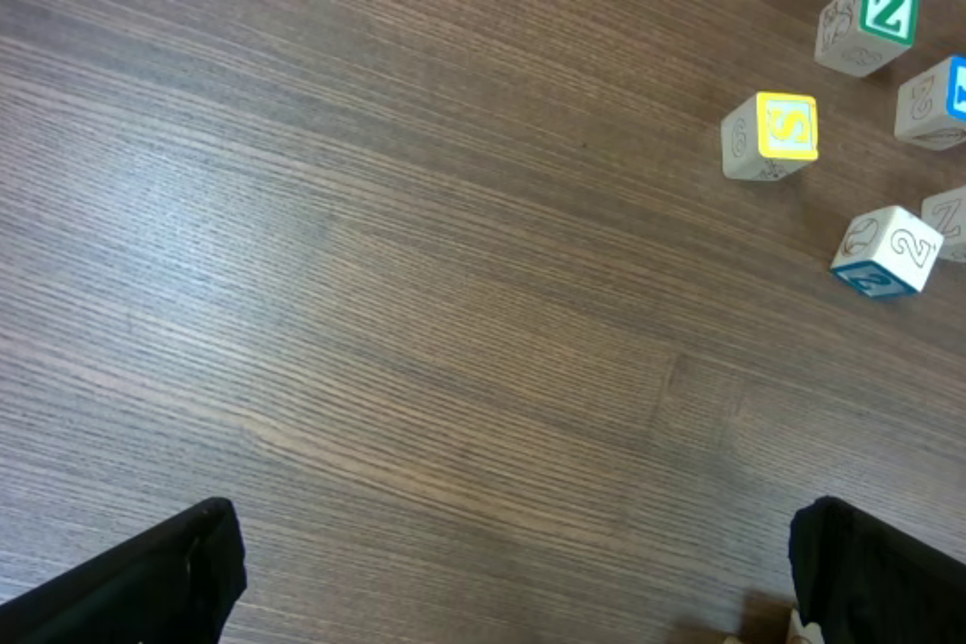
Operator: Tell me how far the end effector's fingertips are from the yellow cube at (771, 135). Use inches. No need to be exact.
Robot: Measured at the fingertips, my distance to the yellow cube at (771, 135) is 9 inches.
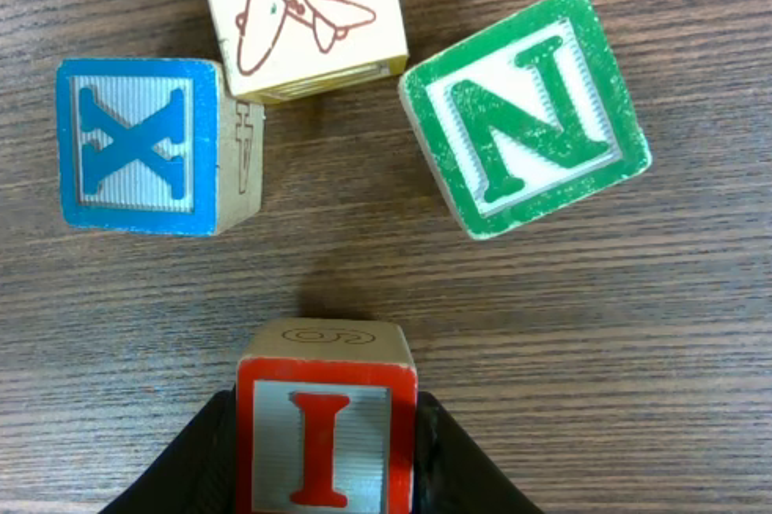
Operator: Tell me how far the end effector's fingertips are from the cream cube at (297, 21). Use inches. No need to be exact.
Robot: Measured at the fingertips, my distance to the cream cube at (297, 21) is 3 inches.
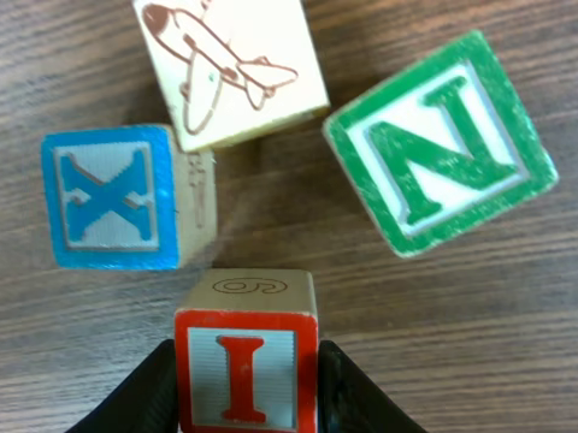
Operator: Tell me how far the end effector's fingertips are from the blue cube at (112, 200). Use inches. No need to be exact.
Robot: Measured at the fingertips, my distance to the blue cube at (112, 200) is 2 inches.
